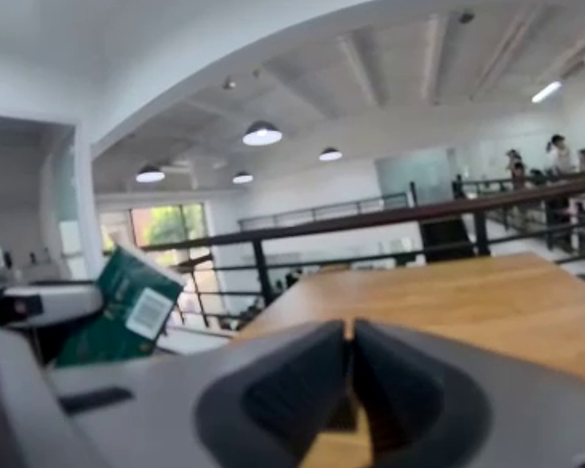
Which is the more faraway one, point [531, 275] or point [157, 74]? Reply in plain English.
That would be point [157, 74].
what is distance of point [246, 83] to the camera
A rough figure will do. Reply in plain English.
The camera is 422 cm from point [246, 83].
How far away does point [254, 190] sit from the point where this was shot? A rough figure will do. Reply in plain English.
The camera is 750 cm from point [254, 190].
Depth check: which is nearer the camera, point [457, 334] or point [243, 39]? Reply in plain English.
Point [457, 334] is nearer.
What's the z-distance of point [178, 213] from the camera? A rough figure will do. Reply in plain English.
Roughly 729 cm from the viewpoint.
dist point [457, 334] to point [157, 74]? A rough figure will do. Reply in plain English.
roughly 255 cm
